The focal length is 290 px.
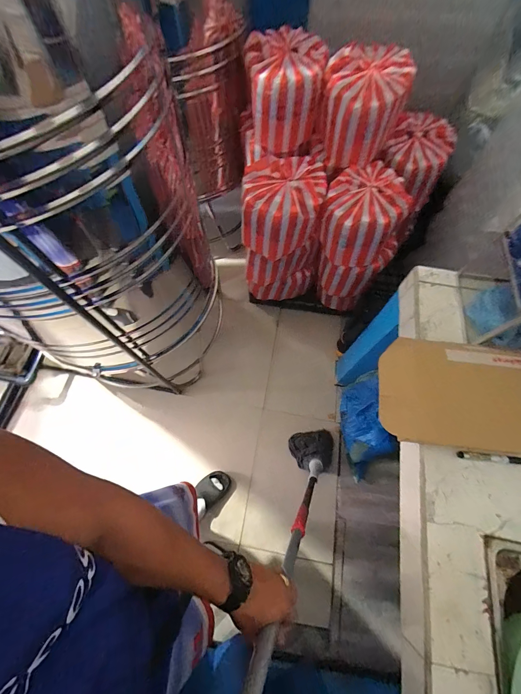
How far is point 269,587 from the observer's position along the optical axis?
482 mm

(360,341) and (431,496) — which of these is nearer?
(431,496)

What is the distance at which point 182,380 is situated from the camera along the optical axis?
1485 mm

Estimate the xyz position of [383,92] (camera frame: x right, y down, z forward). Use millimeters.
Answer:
(384, -789, 904)

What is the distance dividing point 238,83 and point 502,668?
167.7 cm

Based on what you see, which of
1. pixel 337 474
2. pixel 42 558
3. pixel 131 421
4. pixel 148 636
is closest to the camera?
pixel 42 558

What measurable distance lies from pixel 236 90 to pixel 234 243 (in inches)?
30.61

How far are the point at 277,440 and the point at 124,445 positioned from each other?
2.437 ft

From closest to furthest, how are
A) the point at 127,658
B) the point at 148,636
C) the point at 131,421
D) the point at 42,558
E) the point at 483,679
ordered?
the point at 42,558
the point at 127,658
the point at 148,636
the point at 483,679
the point at 131,421

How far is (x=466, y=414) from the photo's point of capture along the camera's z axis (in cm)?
58.3

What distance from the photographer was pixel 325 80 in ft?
3.16

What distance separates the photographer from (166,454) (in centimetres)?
141.0

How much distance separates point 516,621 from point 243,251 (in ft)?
5.80

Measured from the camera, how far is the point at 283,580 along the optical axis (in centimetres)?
50.3

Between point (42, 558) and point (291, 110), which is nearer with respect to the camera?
point (42, 558)

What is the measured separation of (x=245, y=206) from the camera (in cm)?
105.2

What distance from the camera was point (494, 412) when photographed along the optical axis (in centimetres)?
58.3

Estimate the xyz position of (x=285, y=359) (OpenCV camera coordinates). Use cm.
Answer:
(13.6, 7.2, 159.0)

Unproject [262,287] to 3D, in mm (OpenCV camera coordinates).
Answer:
(10, -284, 1409)

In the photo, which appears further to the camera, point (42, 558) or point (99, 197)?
point (99, 197)

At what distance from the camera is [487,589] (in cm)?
54.1

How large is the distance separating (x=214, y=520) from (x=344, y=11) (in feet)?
6.16

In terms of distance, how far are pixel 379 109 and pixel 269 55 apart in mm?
387
